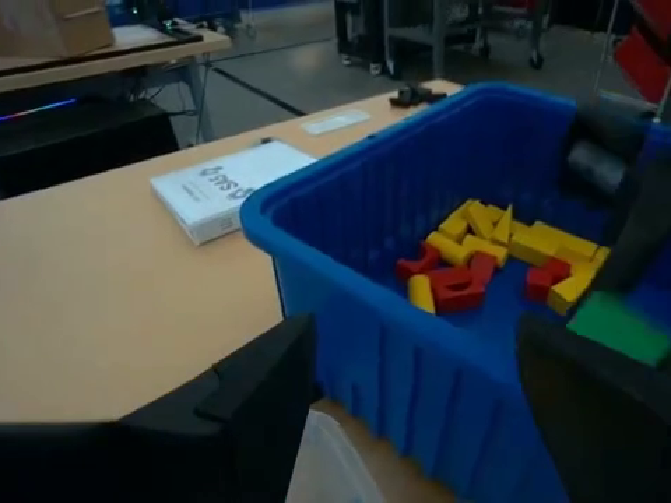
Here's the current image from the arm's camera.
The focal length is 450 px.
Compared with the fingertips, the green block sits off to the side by 3.0 inches to the right.
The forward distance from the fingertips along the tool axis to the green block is 2.3 inches.
